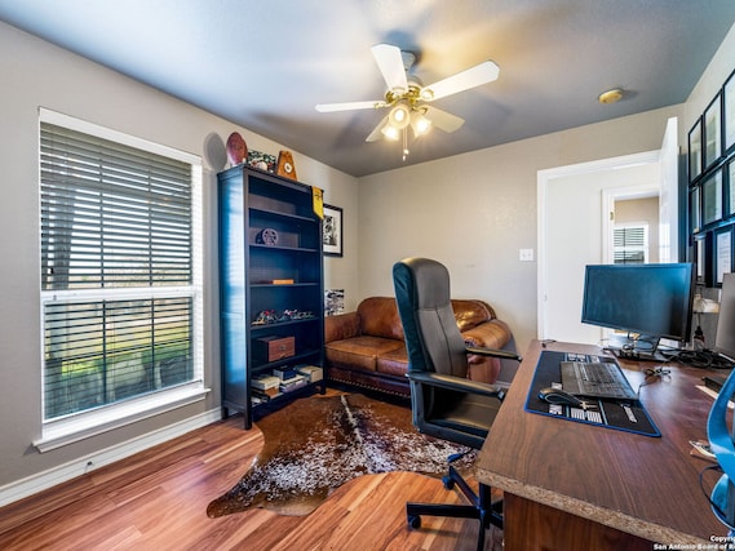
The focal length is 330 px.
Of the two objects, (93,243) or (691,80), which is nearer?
(93,243)

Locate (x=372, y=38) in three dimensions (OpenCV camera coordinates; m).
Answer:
(0.02, -1.25, 1.72)

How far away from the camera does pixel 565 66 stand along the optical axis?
2040mm

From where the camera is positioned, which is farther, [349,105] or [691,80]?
[691,80]

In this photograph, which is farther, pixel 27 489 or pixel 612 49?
pixel 612 49

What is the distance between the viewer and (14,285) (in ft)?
5.22

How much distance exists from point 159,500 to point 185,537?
347 mm

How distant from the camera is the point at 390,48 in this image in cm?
149

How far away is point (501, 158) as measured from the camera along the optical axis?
3.26 meters

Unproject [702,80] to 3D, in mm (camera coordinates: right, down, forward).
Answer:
(2106, -1233, 2172)

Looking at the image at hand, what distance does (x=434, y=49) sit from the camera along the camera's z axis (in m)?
1.82

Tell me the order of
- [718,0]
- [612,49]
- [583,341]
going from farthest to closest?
1. [583,341]
2. [612,49]
3. [718,0]

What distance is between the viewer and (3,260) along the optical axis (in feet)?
5.10

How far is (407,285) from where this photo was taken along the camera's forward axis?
148cm

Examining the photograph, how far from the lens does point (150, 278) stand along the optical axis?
7.11 ft

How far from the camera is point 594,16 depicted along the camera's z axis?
1.64 metres

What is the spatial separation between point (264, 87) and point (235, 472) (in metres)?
2.43

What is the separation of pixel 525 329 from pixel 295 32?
298 centimetres

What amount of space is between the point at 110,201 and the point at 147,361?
108cm

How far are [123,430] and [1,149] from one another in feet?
5.55

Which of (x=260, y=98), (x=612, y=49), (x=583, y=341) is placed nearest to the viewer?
(x=612, y=49)

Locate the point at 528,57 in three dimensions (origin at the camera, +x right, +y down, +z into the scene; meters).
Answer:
(0.93, -1.26, 1.94)

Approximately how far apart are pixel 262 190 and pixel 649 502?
2.96 meters
